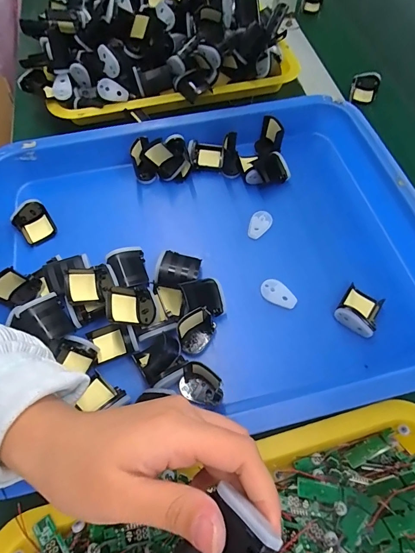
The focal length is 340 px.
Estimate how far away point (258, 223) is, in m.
0.365
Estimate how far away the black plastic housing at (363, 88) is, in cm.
48.8
